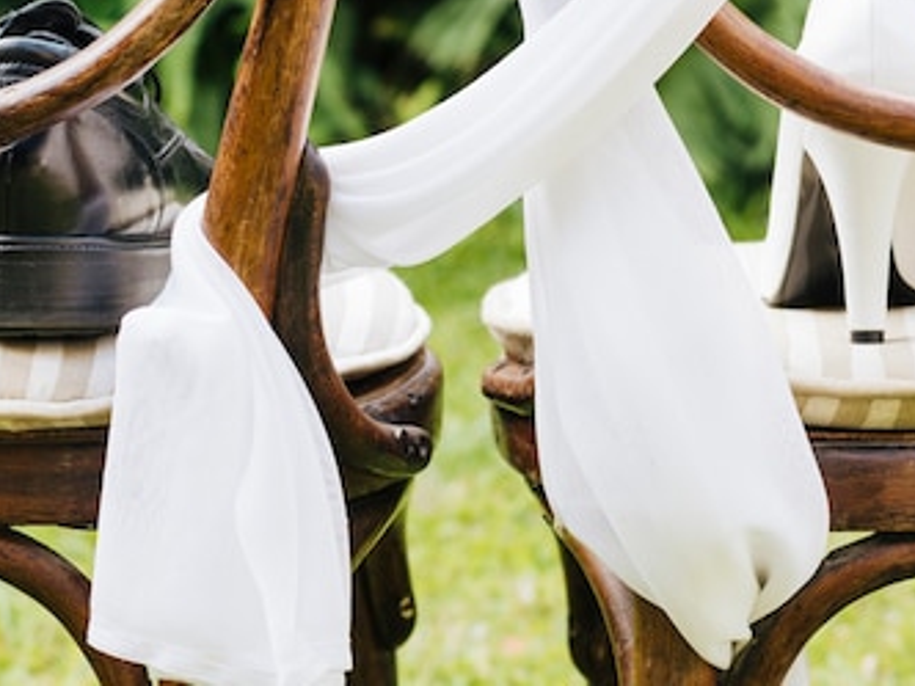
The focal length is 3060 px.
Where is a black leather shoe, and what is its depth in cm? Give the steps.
Position in the image: (59, 199)
Edge pixels: (31, 334), (95, 26)
Span in the image = √((95 - 31)² + (334 - 26)²) = 315 px
Real span ≈ 13.9 cm
Distance = focal length · real span / span in the image = 3060 · 13.9 / 315 = 135.0 cm
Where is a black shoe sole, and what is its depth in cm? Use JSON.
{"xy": [42, 282], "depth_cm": 134.0}
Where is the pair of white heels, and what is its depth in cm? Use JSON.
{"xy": [905, 194], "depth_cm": 136.9}
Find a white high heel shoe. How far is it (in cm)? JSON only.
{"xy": [855, 180], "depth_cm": 133.8}
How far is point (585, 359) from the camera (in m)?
1.296
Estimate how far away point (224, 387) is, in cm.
127.2
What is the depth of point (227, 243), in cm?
128.4
